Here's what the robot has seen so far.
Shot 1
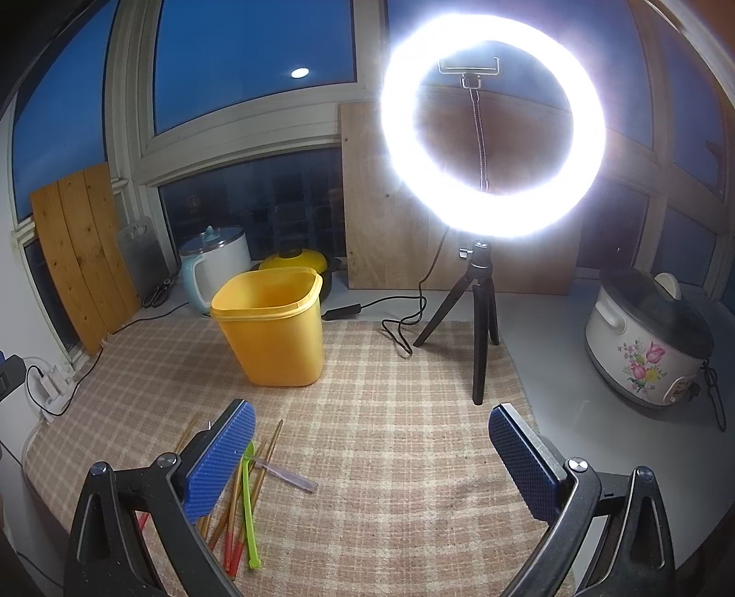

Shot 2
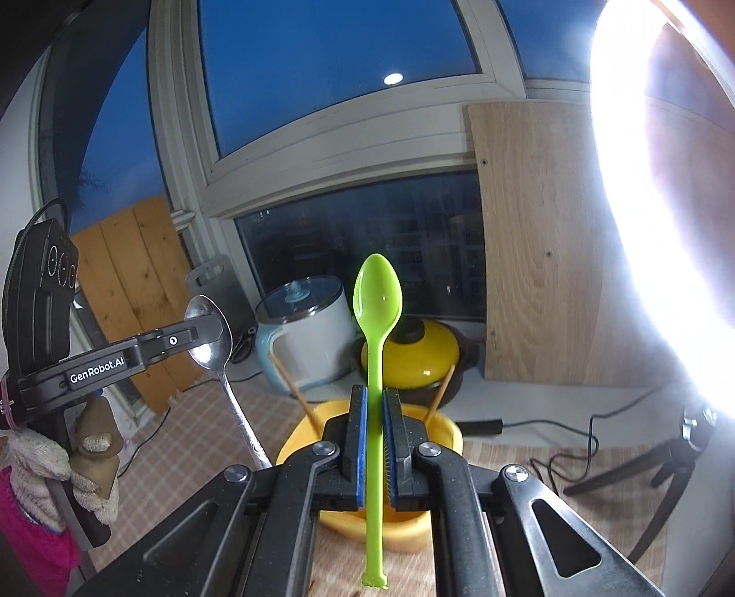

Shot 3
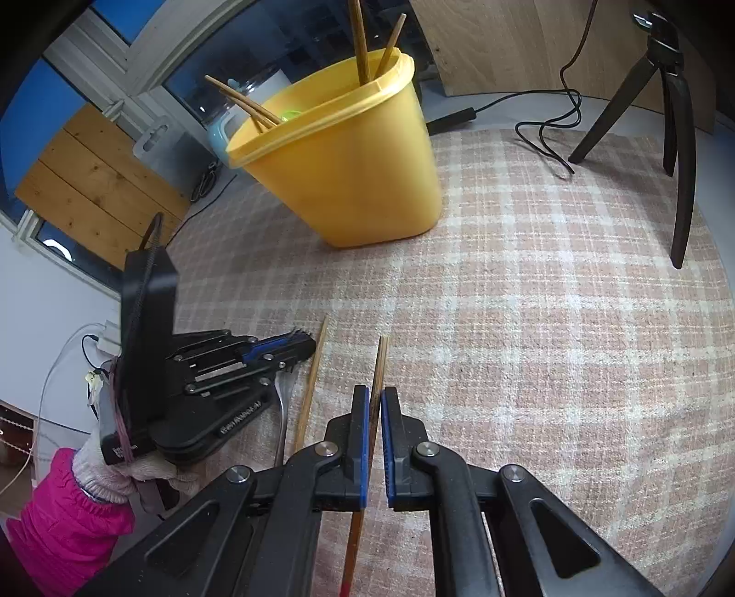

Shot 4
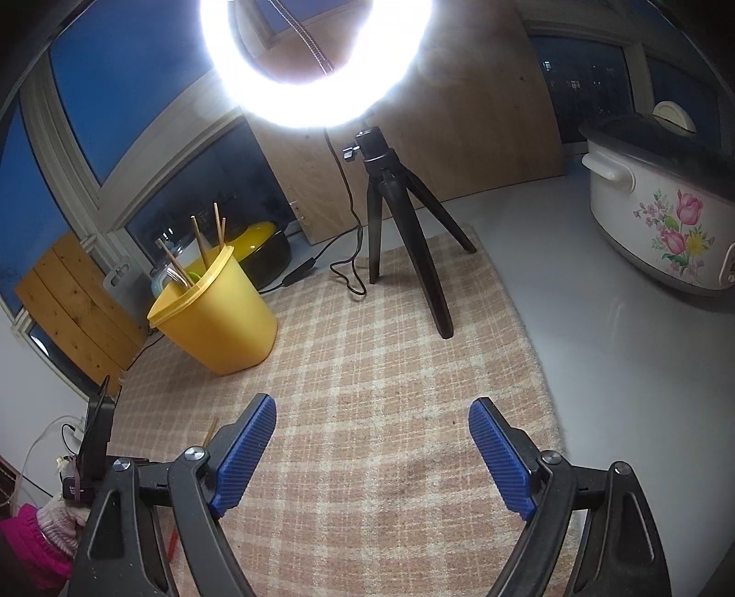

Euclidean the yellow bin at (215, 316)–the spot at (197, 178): 20.1 inches.
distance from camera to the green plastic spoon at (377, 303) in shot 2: 5.7 inches.
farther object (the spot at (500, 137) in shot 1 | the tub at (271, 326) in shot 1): The spot at (500, 137) in shot 1.
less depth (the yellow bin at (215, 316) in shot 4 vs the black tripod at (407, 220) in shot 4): The black tripod.
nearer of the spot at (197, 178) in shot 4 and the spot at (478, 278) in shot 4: The spot at (478, 278) in shot 4.
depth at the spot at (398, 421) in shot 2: 3.8 inches.
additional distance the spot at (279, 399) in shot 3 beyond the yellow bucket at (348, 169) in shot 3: 2.6 inches.
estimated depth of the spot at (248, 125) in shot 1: 19.1 inches.
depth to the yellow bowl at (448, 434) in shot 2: 8.2 inches.
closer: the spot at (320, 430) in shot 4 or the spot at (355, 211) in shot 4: The spot at (320, 430) in shot 4.
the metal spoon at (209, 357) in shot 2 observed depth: 6.7 inches.
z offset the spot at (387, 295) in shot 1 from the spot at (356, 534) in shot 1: 15.0 inches.
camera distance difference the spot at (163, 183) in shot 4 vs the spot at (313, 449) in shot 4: 11.5 inches.
